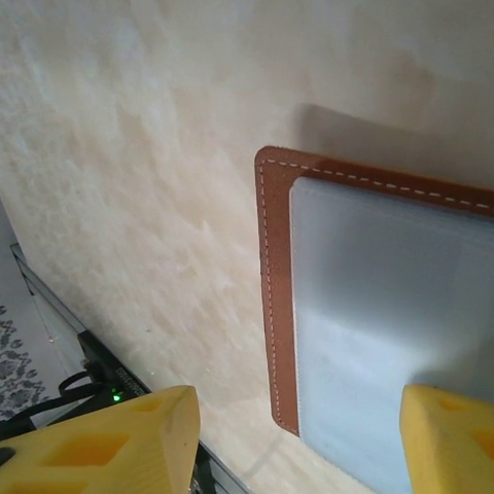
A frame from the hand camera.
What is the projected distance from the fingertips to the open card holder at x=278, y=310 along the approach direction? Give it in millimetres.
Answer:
Approximately 30 millimetres.
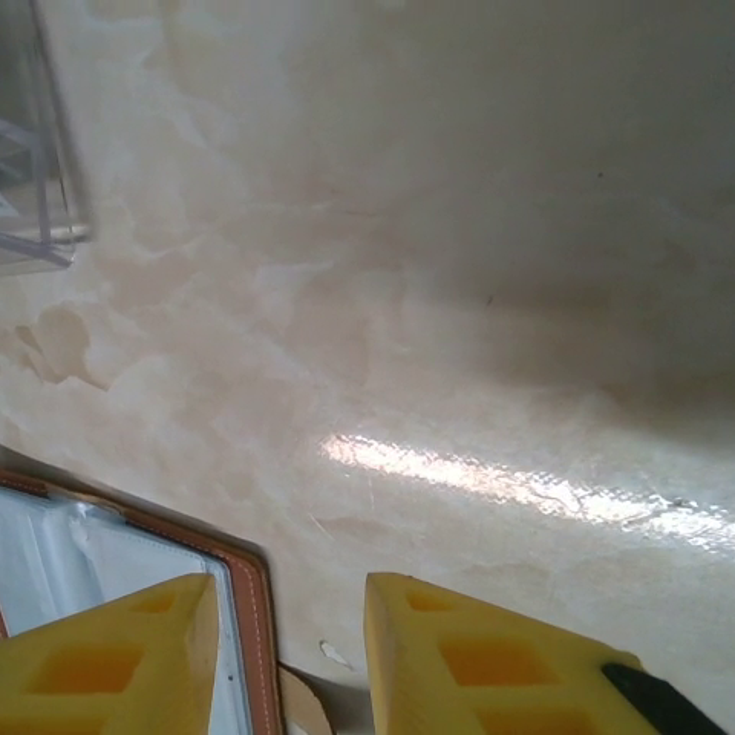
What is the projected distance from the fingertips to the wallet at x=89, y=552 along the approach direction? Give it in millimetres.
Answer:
Approximately 92 millimetres.
